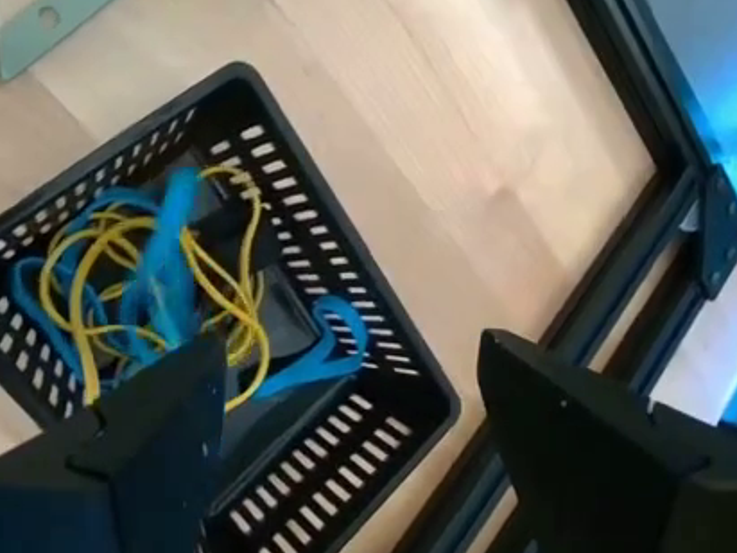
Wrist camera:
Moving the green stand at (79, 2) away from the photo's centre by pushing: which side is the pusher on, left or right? Right.
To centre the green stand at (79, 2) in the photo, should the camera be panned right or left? Left.
